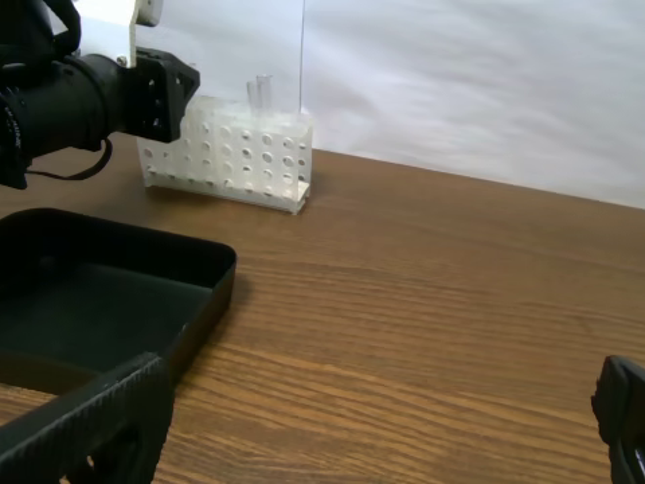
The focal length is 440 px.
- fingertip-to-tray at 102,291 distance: 33.5 centimetres
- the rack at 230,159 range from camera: 46.7 centimetres
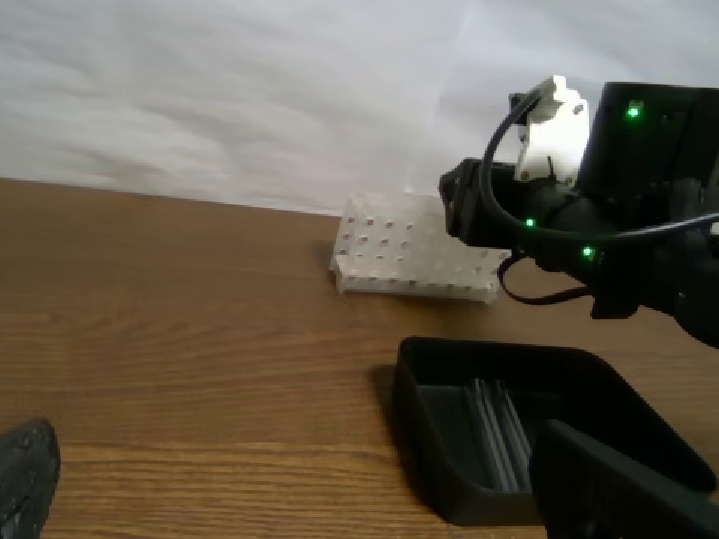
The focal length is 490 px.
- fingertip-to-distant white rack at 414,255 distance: 42.7 centimetres
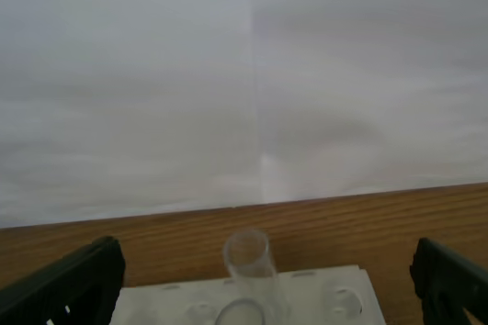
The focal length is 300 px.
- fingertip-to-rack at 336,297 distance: 5.5 centimetres
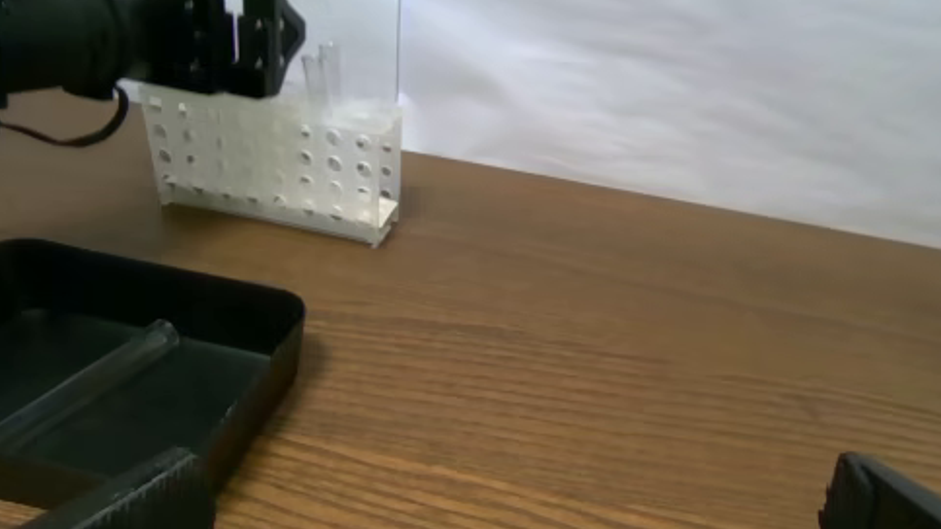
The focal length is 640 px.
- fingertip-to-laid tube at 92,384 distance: 32.0 centimetres
